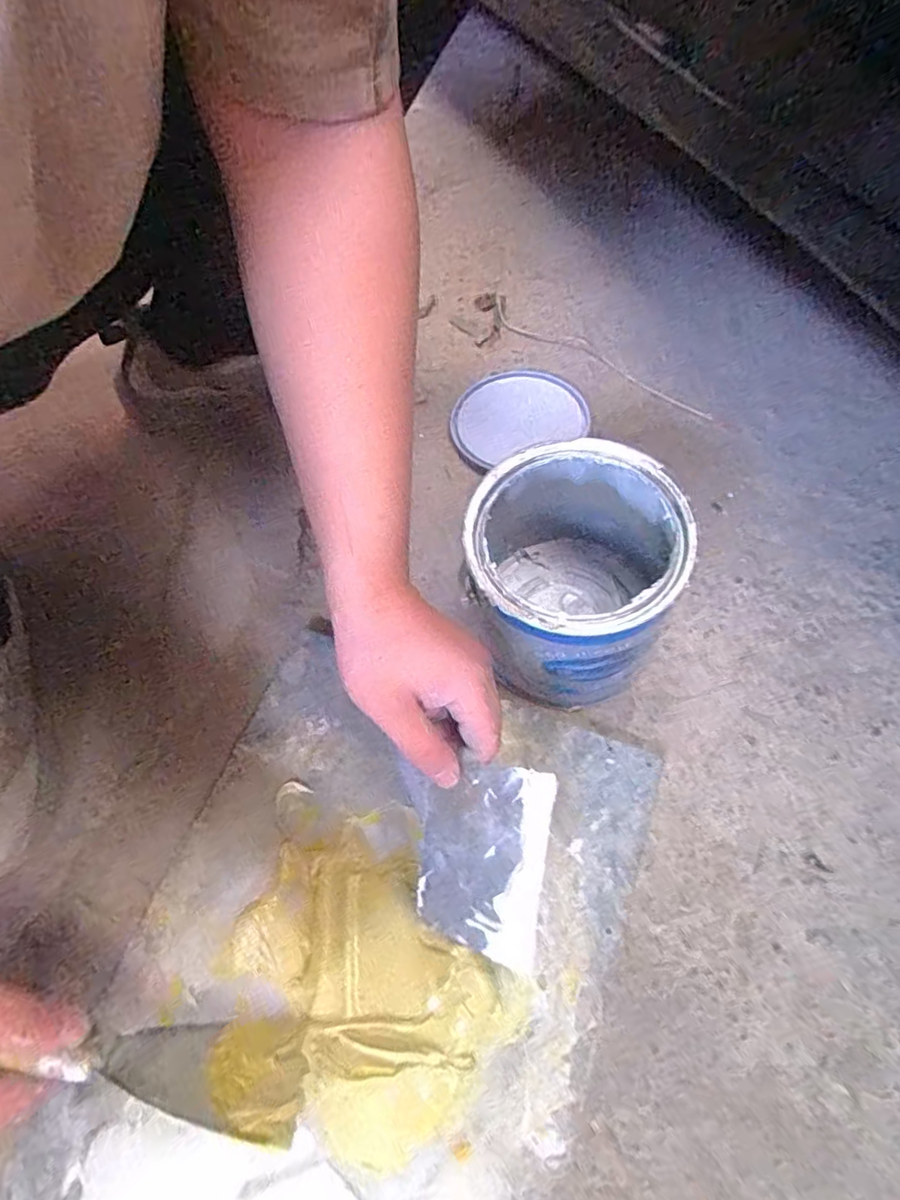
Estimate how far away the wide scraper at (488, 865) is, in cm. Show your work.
Endpoints: (519, 766), (493, 963)
Real span ≈ 11.8 cm
Span in pixels = √((519 - 493)² + (963 - 766)²) = 199 px
Focal length ≈ 600 px
Depth = focal length · real span / span in pixels = 600 · 11.8 / 199 = 35.6 cm
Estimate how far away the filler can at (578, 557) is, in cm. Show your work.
Endpoints: (578, 438), (578, 707)
Real span ≈ 21.0 cm
Span in pixels = 707 - 438 = 269 px
Depth = focal length · real span / span in pixels = 600 · 21.0 / 269 = 46.8 cm
